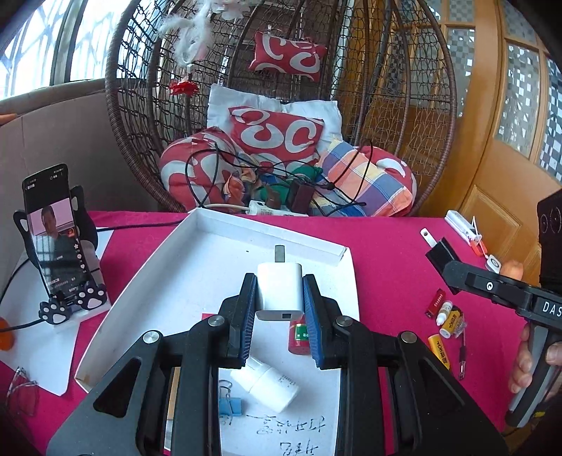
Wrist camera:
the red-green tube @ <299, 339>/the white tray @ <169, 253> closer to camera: red-green tube
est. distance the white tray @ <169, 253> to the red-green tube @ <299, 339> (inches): 7.8
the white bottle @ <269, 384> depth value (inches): 5.9
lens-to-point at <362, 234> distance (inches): 16.9
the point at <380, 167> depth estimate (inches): 22.5
